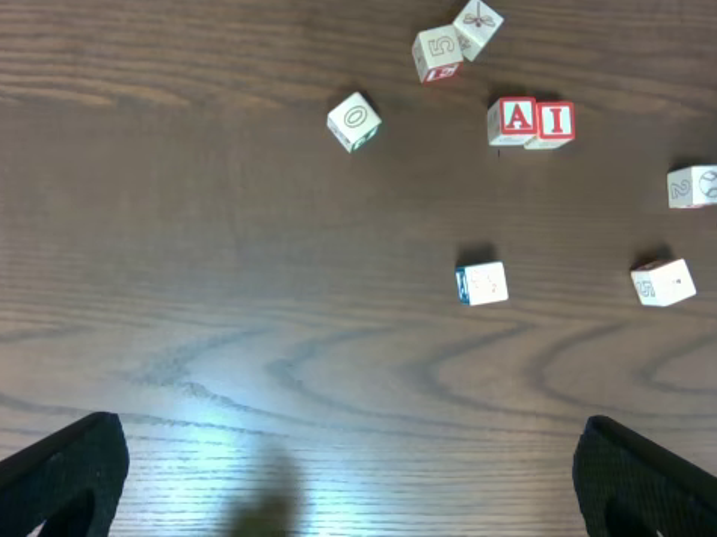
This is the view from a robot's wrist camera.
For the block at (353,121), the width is 34 millimeters.
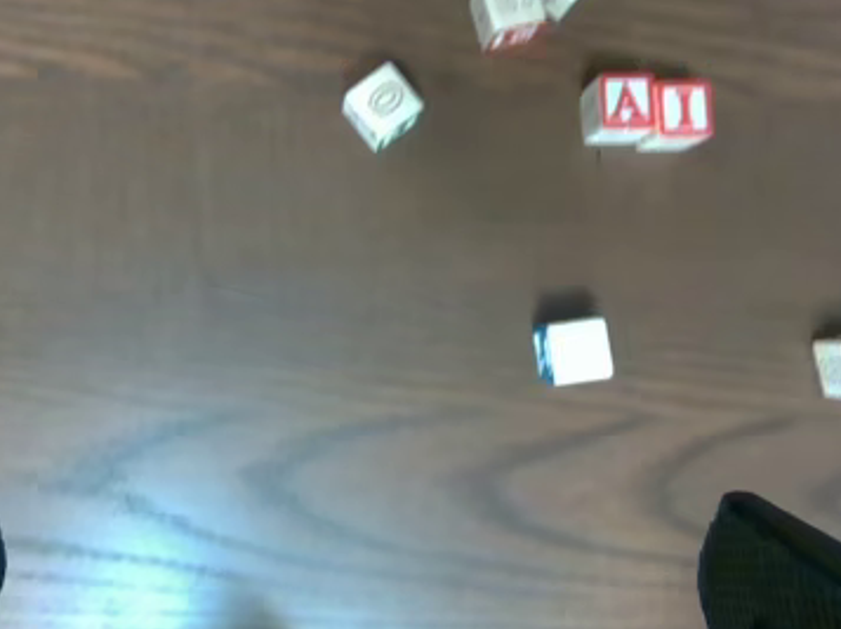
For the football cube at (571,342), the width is 35 millimeters.
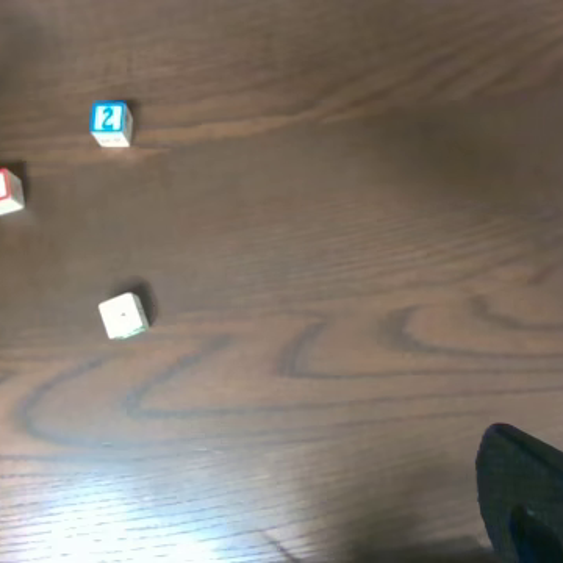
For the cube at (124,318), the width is 35 millimeters.
